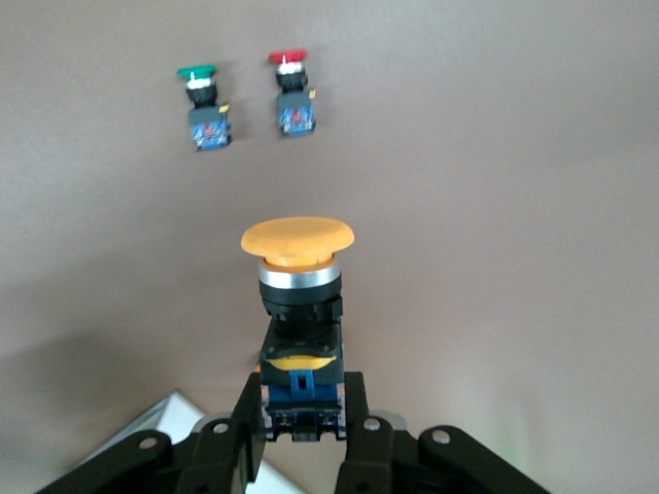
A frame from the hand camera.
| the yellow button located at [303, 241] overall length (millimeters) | 38 |
